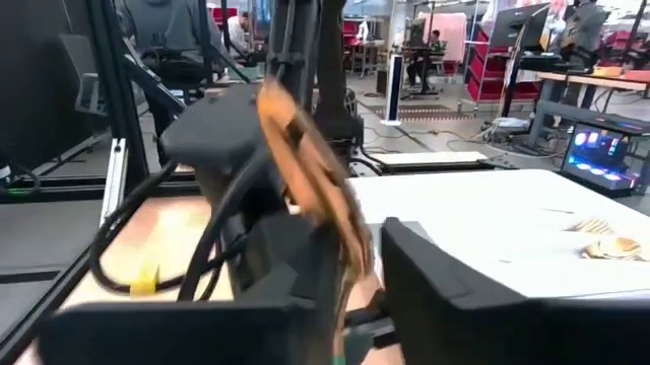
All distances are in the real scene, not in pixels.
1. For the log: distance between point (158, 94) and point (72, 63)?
Roughly 3.269 m.
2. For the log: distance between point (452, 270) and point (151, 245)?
Roughly 0.479 m.
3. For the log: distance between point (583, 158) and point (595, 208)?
Roughly 3.000 m.
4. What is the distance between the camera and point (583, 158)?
Roughly 2.844 m.
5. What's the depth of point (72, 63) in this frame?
Roughly 2.946 m.
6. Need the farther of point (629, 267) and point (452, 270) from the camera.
Point (629, 267).
